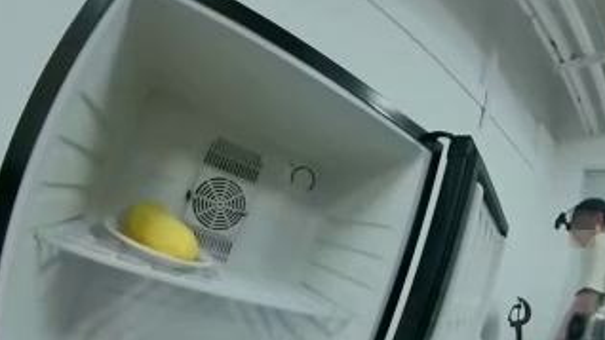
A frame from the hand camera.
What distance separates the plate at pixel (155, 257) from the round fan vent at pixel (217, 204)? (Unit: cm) ~18.4 cm.
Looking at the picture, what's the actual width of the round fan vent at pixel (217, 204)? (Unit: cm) ~8.2 cm.
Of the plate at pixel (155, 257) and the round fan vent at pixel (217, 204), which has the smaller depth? The plate.
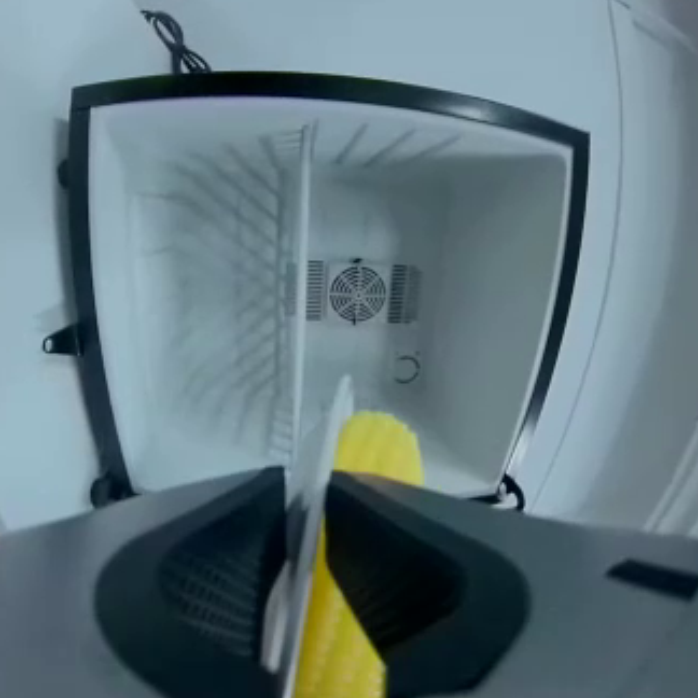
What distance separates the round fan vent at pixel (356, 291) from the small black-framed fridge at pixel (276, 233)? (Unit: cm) ~14.2 cm.
